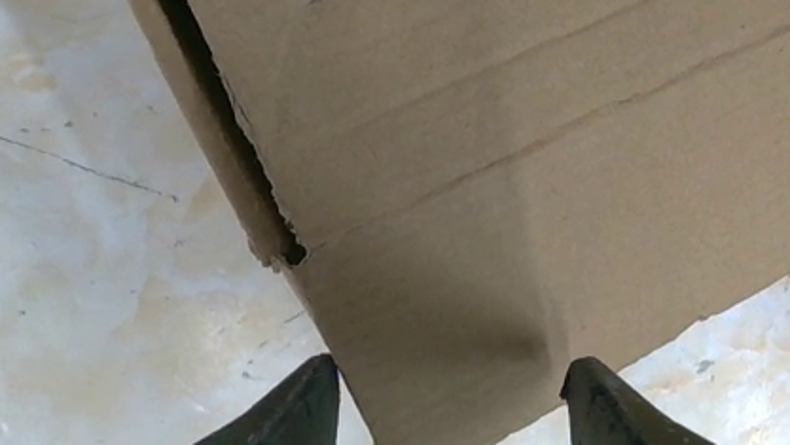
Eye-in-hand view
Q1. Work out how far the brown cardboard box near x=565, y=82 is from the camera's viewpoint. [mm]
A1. ~147 mm

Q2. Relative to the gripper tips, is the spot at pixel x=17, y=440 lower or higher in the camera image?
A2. lower

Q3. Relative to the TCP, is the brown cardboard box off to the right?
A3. yes

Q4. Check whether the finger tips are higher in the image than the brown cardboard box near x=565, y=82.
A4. no

